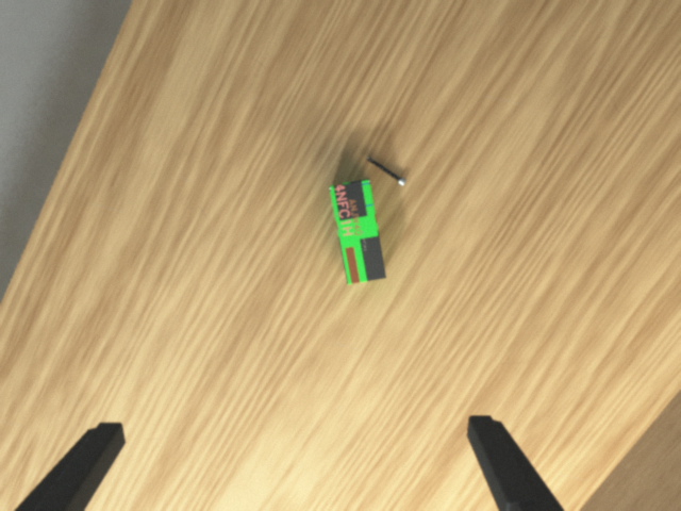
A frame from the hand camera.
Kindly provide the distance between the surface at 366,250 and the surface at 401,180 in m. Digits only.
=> 0.058
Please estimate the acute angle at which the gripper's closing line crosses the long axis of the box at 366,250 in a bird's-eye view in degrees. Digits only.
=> 80
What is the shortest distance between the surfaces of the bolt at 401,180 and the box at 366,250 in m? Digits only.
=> 0.009
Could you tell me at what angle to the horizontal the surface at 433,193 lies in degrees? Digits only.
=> 0
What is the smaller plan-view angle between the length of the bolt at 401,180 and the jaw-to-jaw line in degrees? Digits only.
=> 33
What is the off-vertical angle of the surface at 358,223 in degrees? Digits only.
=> 90
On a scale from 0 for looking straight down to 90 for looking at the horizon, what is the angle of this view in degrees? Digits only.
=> 11
